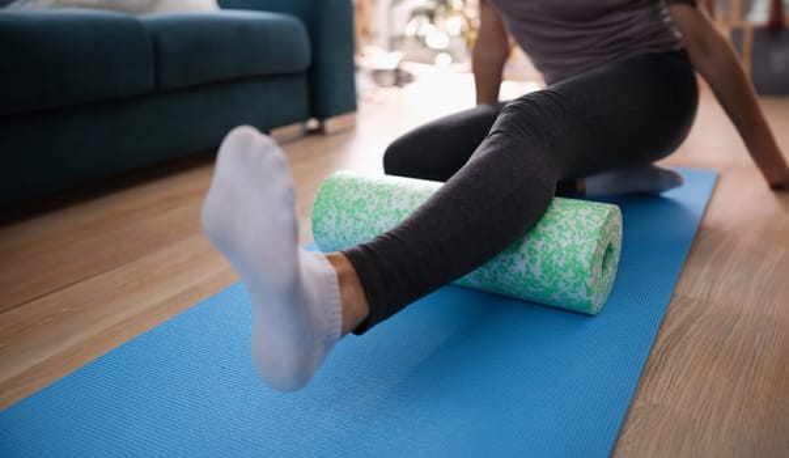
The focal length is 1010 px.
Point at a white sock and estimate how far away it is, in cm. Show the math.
Position in the image: (272, 261)
Edges: (233, 130), (309, 378)
Apparent span = sqrt((309 - 233)**2 + (378 - 130)**2) = 259 px
Actual span ~ 24.3 cm
Distance from the camera = focal length * actual span / apparent span = 1010 * 24.3 / 259 = 94.8 cm
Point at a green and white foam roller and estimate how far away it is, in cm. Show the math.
Position in the image: (517, 271)
Edges: (315, 200), (614, 268)
Apparent span = sqrt((614 - 315)**2 + (268 - 200)**2) = 307 px
Actual span ~ 38.9 cm
Distance from the camera = focal length * actual span / apparent span = 1010 * 38.9 / 307 = 128.0 cm
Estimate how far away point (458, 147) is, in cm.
156.2
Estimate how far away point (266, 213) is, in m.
0.929
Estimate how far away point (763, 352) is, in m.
1.186
